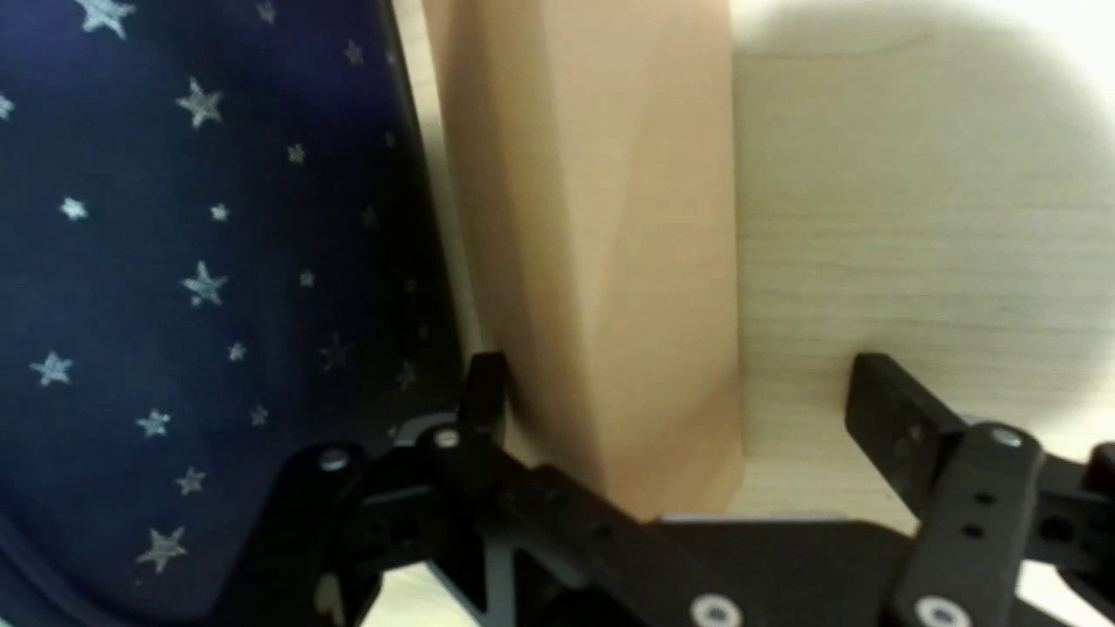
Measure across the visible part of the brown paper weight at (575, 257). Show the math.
Real span ≈ 6.0 cm
Edges: (474, 261), (735, 253)
Span in the image = √((735 − 474)² + (261 − 253)²) = 261 px
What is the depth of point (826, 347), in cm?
15.9
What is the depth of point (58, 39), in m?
0.10
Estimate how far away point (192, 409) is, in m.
0.12
